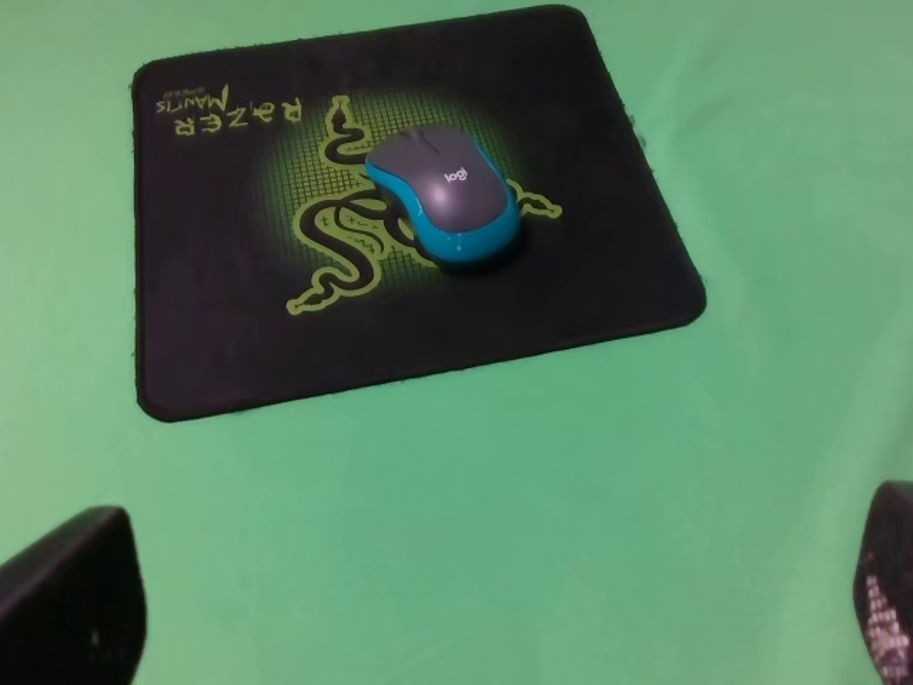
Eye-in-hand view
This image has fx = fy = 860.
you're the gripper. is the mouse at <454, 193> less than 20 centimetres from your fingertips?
nope

